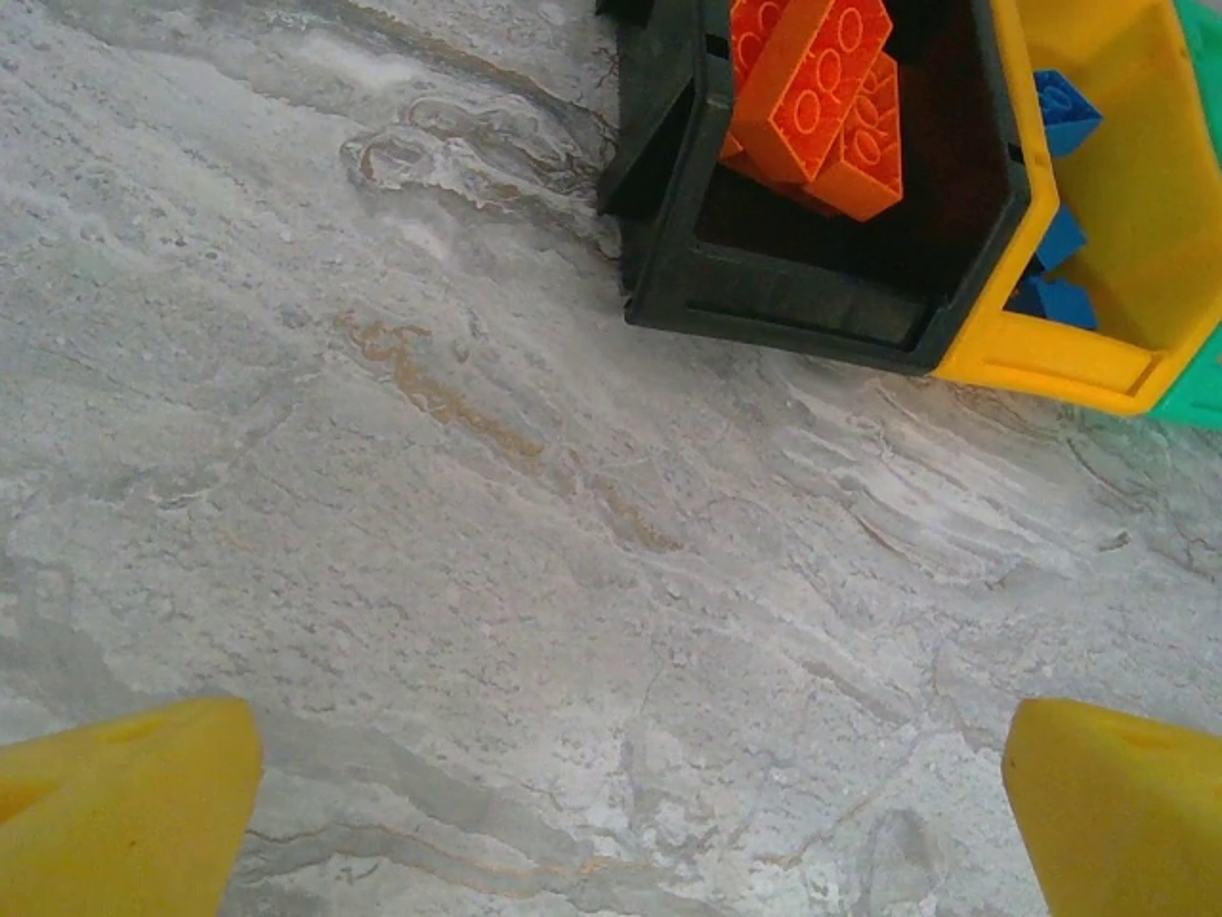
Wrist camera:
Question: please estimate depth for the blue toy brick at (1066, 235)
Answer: 31.9 centimeters

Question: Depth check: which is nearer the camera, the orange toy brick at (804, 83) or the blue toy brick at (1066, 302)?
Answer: The orange toy brick

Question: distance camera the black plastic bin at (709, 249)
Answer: 22.1 centimeters

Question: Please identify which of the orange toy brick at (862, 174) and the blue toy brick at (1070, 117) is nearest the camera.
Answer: The orange toy brick

